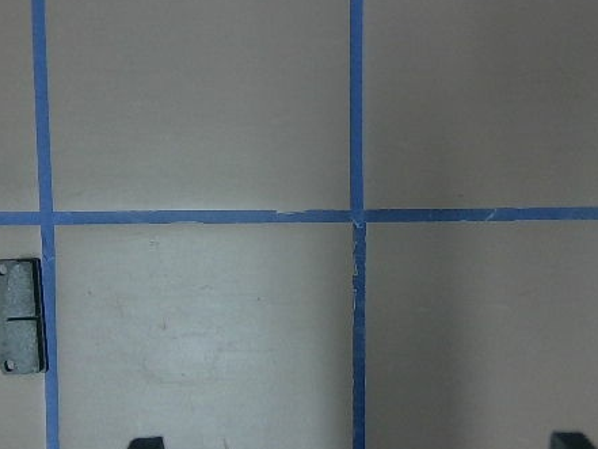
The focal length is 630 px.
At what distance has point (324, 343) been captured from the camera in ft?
1.620

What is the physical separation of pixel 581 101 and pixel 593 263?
12.7cm

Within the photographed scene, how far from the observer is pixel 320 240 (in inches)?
19.23

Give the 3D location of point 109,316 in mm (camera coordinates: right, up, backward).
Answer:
(-148, -72, -492)

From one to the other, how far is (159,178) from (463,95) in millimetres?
242

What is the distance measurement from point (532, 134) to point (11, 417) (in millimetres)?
462

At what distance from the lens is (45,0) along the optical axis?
476mm

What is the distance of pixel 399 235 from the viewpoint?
0.489 metres

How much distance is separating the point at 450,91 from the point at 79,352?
0.352m

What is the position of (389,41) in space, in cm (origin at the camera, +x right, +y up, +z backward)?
(6.9, 14.0, -47.9)

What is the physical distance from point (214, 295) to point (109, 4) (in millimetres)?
235

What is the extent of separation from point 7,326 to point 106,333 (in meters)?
0.074

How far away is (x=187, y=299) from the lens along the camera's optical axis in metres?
0.491

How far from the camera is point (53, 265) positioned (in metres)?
0.488

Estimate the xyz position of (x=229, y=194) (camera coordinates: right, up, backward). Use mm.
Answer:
(-53, 23, -486)

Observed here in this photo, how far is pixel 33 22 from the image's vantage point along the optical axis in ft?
1.564

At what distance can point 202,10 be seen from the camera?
0.477 m

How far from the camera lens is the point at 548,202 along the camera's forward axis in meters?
0.488
